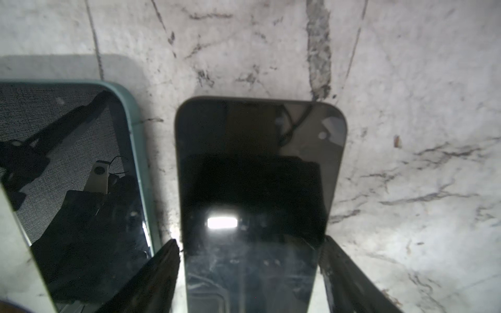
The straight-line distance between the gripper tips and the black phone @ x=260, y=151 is 2.1 inches.
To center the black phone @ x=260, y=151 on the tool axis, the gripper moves 0.3 inches right and 2.1 inches up.
